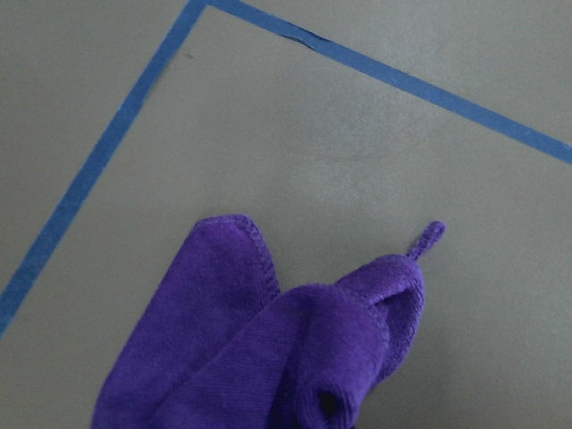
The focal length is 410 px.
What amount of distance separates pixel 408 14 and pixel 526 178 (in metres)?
0.114

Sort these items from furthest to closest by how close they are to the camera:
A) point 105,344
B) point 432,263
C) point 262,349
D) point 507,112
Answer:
point 507,112 > point 432,263 > point 105,344 > point 262,349

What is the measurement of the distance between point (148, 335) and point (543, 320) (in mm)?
188

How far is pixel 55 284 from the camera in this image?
189 millimetres

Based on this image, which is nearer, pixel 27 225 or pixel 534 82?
pixel 27 225

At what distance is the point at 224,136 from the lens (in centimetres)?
21.3

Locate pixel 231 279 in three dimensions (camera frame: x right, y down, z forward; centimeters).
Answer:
(-2.5, 3.0, 18.9)

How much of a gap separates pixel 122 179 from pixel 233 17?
0.109 meters

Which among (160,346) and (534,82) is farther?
(534,82)

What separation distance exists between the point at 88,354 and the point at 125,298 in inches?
1.11

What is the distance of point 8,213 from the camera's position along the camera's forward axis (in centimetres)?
19.5

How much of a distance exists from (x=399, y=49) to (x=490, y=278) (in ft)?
0.438

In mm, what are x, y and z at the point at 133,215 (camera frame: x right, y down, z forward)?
(-74, 1, 200)

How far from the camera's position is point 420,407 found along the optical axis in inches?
7.40

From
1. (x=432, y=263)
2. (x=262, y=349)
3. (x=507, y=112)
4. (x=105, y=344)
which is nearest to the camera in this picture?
(x=262, y=349)

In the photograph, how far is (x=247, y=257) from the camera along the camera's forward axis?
19.1cm

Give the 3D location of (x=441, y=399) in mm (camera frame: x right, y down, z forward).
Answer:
(71, 86, 190)

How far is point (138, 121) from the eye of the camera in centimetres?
21.1

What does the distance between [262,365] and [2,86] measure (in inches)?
7.51

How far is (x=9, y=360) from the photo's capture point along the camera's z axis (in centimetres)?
18.0

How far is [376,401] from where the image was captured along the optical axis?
187mm

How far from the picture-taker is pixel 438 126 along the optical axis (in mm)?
224
